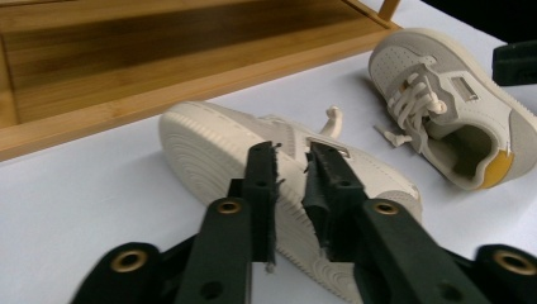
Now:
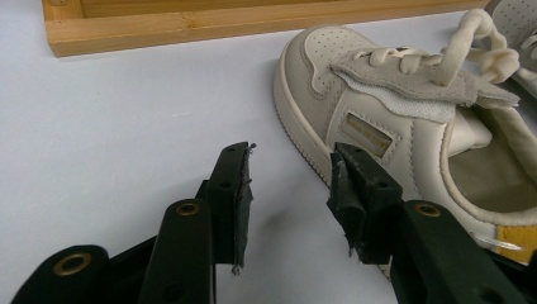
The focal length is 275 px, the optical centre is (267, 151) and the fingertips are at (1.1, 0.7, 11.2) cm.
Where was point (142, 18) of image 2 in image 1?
[71, 115]
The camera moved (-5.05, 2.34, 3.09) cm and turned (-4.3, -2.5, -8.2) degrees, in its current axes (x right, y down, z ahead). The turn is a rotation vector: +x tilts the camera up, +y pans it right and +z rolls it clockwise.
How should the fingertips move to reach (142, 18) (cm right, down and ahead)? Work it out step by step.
Same point in image 1: (71, 115)
Lens distortion: small
With the camera's turn undone = (71, 115) rotated by (4.3, 2.5, 8.2) degrees = (94, 69)
Shift in y = 69 − 18 = 51 px
Pixels from centre = 69 − 151 = -82 px
Depth = (focal length × move down − pixels from centre × move ahead) / shift = (275 × 2.34 − (-82) × 3.09) / 51 = (643.5 − (-253.38)) / 51 = 896.88 / 51 = 17.6 cm
Right of the camera = (x − centre x) × depth / focal length = (142 − 267) × 17.6 / 275 = -8.0 cm
Down from the camera = (y − centre y) × depth / focal length = (18 − 151) × 17.6 / 275 = -8.5 cm
Offset = (right, down, depth) − fingertips = (-8.0, -8.5, 17.6) − (1.1, 0.7, 11.2) = (-9.1, -9.2, 6.4) cm
Is that point where the fingertips would close? no
